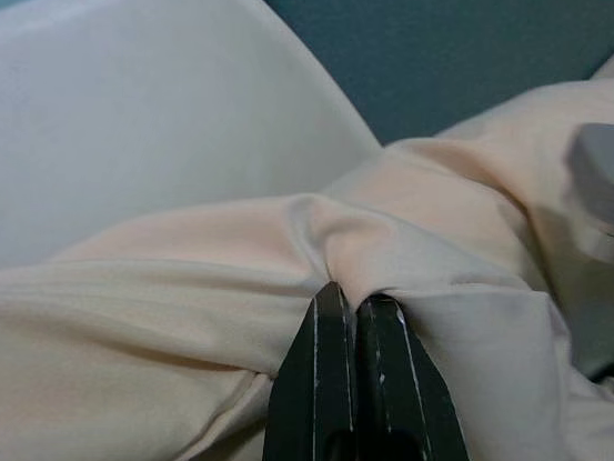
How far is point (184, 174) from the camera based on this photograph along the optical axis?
37.2 cm

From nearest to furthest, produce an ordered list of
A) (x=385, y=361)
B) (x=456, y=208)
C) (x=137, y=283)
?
(x=385, y=361), (x=137, y=283), (x=456, y=208)

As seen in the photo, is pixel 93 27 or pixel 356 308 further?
pixel 93 27

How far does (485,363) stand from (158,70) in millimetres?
356

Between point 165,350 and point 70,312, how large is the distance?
0.020 meters

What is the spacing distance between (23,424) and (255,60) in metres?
0.365

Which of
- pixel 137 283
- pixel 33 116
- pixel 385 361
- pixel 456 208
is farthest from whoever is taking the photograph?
pixel 33 116

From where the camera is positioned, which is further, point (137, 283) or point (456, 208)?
point (456, 208)

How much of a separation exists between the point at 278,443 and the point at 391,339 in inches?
1.08

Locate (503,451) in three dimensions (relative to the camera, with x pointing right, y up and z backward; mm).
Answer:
(41, -46, -93)

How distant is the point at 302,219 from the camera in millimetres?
125

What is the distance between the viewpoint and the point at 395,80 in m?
0.515

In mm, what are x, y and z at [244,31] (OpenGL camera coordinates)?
(-53, 169, -388)

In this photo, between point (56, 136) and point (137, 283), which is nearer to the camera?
point (137, 283)

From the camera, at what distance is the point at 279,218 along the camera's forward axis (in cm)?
12.4

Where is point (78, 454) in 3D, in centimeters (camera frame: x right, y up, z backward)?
(-3.6, -3.5, -7.0)

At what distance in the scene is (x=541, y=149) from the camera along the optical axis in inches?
6.66

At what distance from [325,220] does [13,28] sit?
1.124ft

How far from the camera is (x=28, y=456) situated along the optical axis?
0.069 metres

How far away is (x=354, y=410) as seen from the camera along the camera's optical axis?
0.071 m

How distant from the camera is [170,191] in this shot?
0.367 m

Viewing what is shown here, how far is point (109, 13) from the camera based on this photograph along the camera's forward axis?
363 mm

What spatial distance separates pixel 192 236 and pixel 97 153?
0.859 feet
